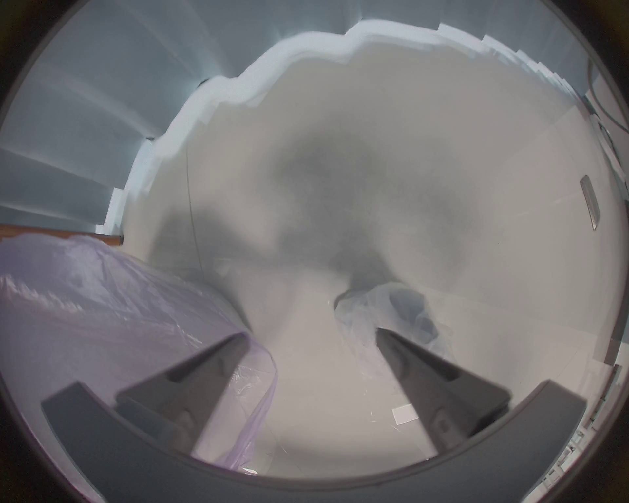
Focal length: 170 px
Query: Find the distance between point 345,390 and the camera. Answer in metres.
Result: roughly 0.159 metres
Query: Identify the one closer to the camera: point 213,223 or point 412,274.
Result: point 412,274
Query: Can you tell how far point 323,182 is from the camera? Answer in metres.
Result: roughly 0.183 metres
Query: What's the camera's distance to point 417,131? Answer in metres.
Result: roughly 0.162 metres
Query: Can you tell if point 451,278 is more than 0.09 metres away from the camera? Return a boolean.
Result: true
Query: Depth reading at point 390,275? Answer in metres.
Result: roughly 0.160 metres
